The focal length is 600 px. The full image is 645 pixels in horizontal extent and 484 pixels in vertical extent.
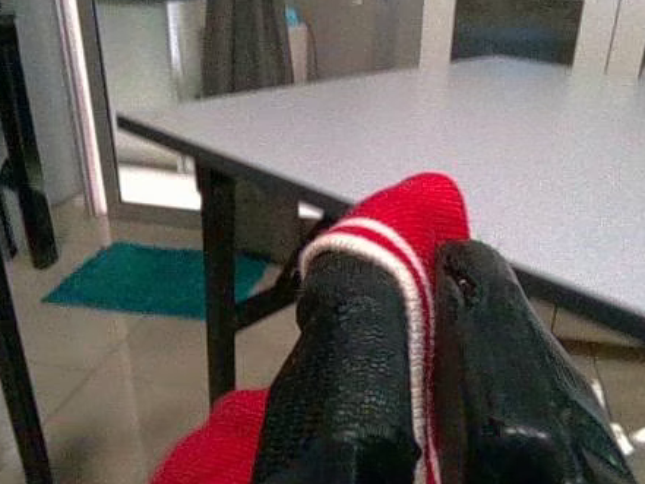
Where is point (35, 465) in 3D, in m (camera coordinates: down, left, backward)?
(0.208, 0.266, -0.573)

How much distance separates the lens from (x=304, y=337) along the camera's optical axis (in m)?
0.072

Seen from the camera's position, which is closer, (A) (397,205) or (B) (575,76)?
(A) (397,205)

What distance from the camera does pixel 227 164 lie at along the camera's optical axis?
18.67 inches

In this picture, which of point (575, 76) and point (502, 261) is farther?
point (575, 76)

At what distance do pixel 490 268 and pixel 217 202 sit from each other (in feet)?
1.994

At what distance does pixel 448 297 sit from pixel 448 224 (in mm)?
24

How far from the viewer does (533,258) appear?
0.315m

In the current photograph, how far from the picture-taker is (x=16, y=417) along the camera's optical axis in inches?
21.34

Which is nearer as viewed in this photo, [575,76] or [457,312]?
[457,312]

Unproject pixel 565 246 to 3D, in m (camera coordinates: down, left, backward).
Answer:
(0.003, -0.140, -0.329)

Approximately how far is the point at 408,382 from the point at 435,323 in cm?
1.5

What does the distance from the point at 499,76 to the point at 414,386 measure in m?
0.854

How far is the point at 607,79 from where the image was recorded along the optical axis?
2.839 ft

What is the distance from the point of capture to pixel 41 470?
580mm

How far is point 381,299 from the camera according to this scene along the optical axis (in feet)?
0.240

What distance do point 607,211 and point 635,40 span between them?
3.065ft

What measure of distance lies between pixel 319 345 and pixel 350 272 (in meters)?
0.014

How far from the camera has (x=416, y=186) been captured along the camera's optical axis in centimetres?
9.9

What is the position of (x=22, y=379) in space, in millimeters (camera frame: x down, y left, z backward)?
(118, 257, -530)

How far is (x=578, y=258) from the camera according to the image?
1.033 ft
